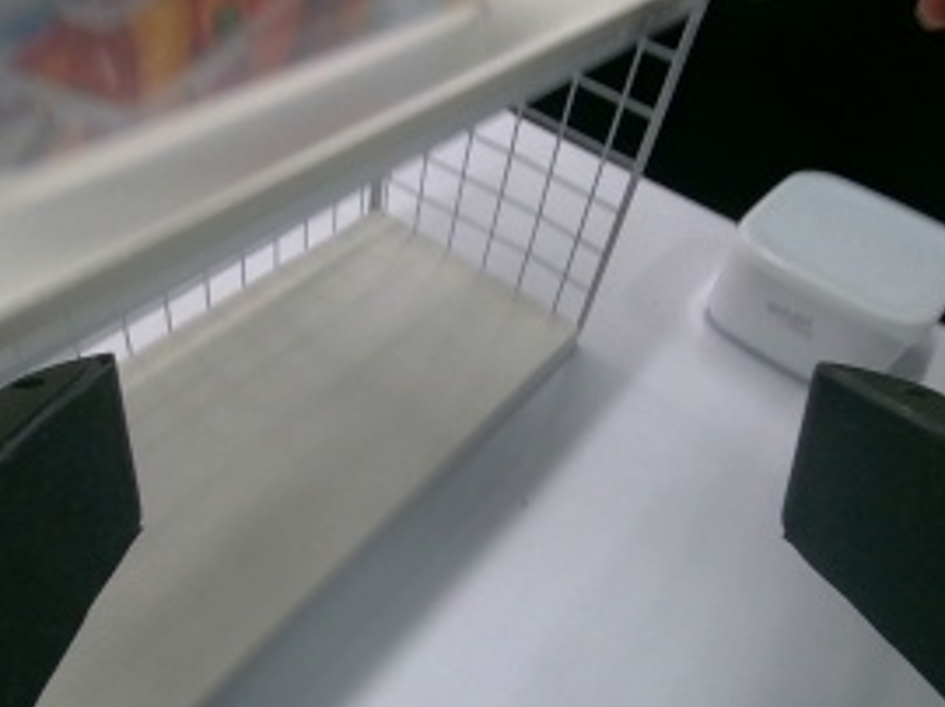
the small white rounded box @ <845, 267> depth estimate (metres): 0.414
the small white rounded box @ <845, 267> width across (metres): 0.108
